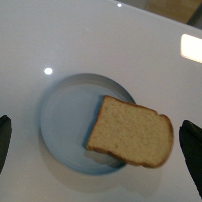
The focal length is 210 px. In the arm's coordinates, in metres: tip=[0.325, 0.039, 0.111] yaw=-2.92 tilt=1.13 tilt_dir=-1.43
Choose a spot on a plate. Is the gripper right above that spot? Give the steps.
Plate: pixel (63, 125)
Spot straight below the gripper: (45, 190)
Offset right in the picture ≈ 0.024 m
Offset up in the picture ≈ 0.114 m
Picture right, in the arm's axes = (cos(yaw), sin(yaw)) = (cos(-2.92), sin(-2.92)) = (-0.976, -0.220)
Picture up, in the arm's axes = (-sin(yaw), cos(yaw)) = (0.220, -0.976)
Move = offset right · picture right + offset up · picture up = 0.024 · (-0.976, -0.220) + 0.114 · (0.220, -0.976) = (0.002, -0.117) m
New position = tip + move = (0.325, 0.039) + (0.002, -0.117) = (0.327, -0.078) m
Distance to move = √(0.002² + (-0.117)²) = 0.117 m
Lined up (within 0.02 m)? 0.117 ≥ 0.02, so no
